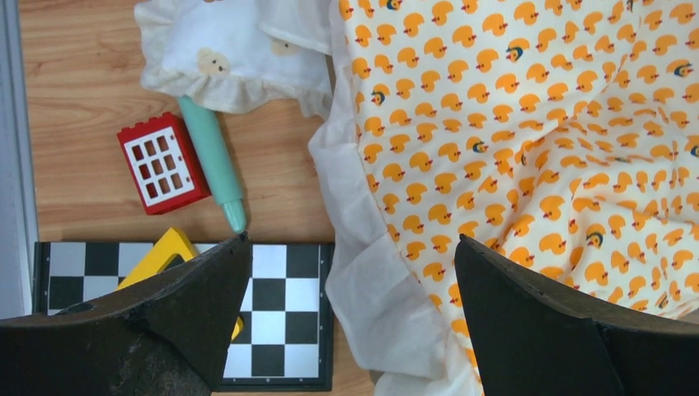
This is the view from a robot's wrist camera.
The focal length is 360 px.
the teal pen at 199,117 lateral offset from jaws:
left 0.168 m
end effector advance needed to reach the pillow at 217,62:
0.258 m
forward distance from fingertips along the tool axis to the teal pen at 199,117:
0.231 m
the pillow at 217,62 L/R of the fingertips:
left
